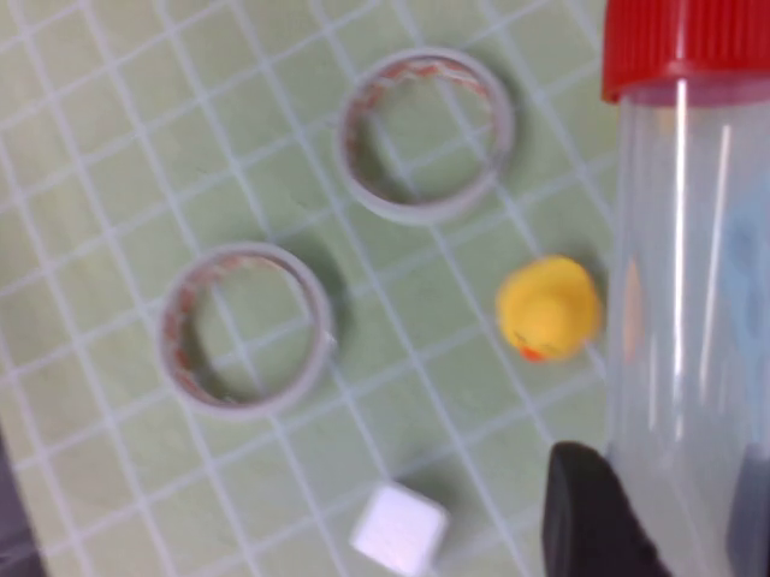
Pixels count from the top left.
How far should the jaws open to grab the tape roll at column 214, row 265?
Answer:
Roughly 93 millimeters.
